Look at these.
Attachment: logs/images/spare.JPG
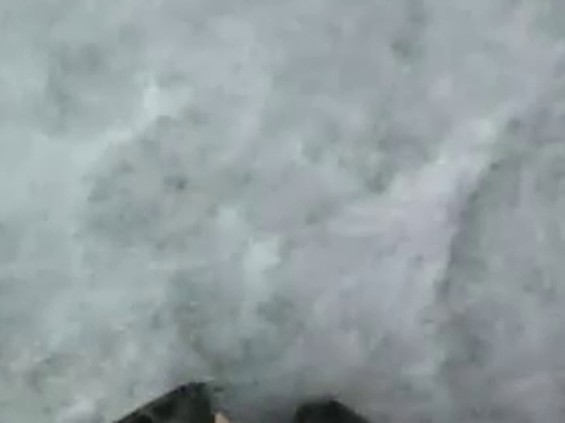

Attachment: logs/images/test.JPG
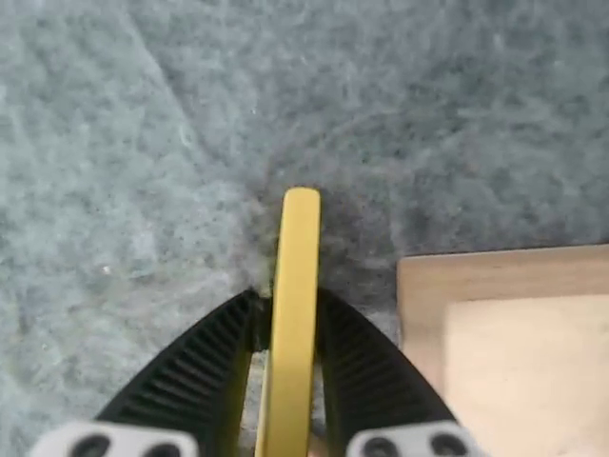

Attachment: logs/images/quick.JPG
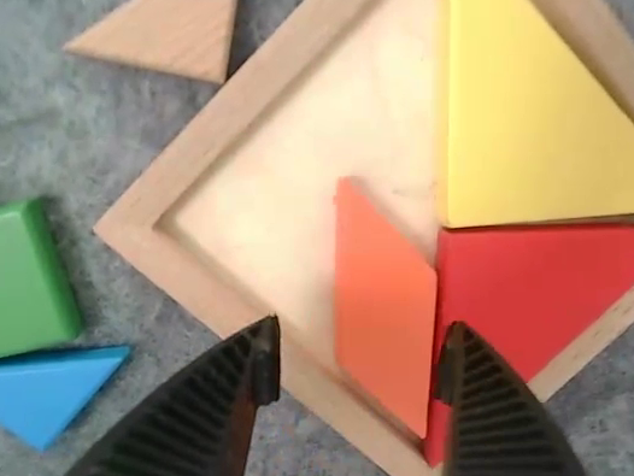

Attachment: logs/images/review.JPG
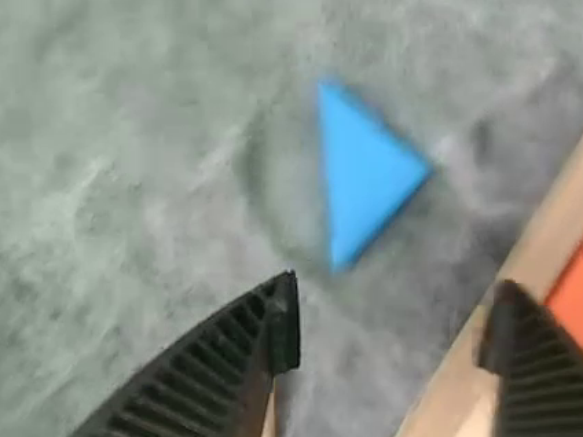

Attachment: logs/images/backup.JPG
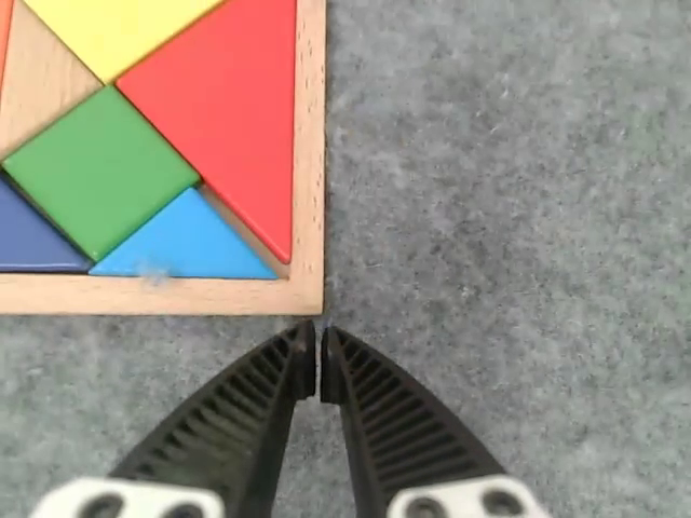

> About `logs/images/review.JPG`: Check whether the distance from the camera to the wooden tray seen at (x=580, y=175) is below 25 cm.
Yes
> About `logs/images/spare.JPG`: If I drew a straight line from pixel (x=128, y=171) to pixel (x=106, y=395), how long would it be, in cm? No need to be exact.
A straight line from pixel (x=128, y=171) to pixel (x=106, y=395) would be 3 cm long.
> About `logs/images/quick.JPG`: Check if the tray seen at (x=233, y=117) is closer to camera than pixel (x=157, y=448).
No
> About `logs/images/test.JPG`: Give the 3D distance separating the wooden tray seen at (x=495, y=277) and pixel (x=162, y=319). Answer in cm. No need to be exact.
The distance of the wooden tray seen at (x=495, y=277) from pixel (x=162, y=319) is about 9 cm.
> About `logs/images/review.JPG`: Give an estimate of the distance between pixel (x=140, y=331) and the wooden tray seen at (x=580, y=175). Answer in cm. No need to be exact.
Pixel (x=140, y=331) and the wooden tray seen at (x=580, y=175) are 12 cm apart.
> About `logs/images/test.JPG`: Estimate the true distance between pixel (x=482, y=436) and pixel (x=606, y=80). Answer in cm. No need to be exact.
The Euclidean distance from pixel (x=482, y=436) to pixel (x=606, y=80) measures 10 cm.
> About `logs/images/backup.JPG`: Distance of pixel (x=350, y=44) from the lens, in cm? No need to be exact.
Pixel (x=350, y=44) lies at roughly 15 cm from the camera.
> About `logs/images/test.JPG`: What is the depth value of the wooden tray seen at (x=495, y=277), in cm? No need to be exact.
The image puts the wooden tray seen at (x=495, y=277) at a depth of 11 cm.
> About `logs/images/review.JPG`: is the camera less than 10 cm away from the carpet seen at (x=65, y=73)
No
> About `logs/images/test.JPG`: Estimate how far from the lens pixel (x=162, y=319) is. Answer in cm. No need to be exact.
The distance between the lens and pixel (x=162, y=319) is 13 cm.
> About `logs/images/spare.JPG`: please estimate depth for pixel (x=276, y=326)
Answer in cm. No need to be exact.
Seen from the camera, pixel (x=276, y=326) lies at a depth of 11 cm.
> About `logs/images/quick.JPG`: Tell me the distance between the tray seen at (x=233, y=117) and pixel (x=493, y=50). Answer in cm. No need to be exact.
The estimated distance from pixel (x=493, y=50) to the tray seen at (x=233, y=117) is 6 cm.
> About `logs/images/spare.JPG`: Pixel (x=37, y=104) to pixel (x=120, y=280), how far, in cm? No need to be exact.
The 3D distance between pixel (x=37, y=104) and pixel (x=120, y=280) comes to 2 cm.
